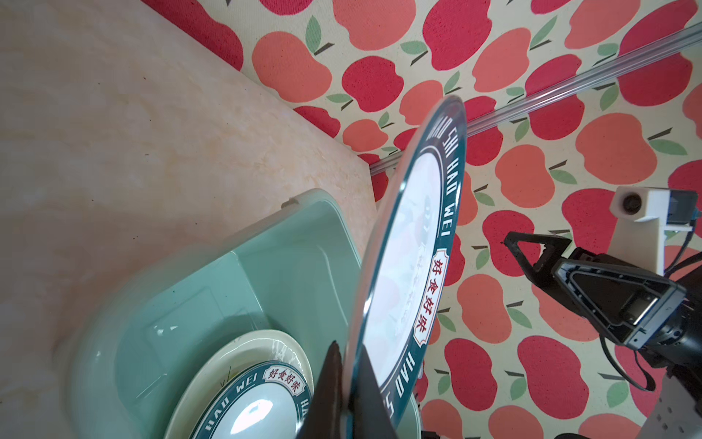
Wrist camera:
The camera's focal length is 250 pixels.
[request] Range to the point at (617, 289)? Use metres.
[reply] 0.226
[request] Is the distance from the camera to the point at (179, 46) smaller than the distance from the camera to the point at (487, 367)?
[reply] Yes.
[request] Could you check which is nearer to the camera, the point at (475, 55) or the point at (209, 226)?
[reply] point at (209, 226)
